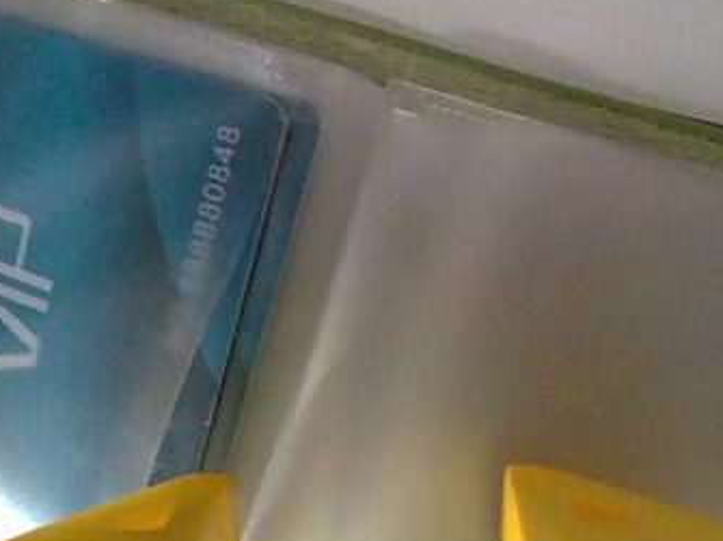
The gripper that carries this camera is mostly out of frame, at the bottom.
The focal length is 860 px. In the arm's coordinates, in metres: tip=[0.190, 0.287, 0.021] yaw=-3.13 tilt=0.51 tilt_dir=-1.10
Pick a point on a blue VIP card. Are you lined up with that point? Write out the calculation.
Blue VIP card: at (67, 192)
Spot straight below the gripper: (380, 494)
Gap right in the picture ≈ -0.035 m
Gap up in the picture ≈ 0.036 m
Picture right, in the arm's axes = (cos(yaw), sin(yaw)) = (cos(-3.13), sin(-3.13)) = (-1.000, -0.012)
Picture up, in the arm's axes = (-sin(yaw), cos(yaw)) = (0.012, -1.000)
Move = gap right · picture right + gap up · picture up = -0.035 · (-1.000, -0.012) + 0.036 · (0.012, -1.000) = (0.035, -0.036) m
Goal = tip + move = (0.190, 0.287) + (0.035, -0.036) = (0.225, 0.251) m
Length of the move = √(0.035² + (-0.036)²) = 0.050 m
Lined up (within 0.02 m)? 0.050 ≥ 0.02, so no
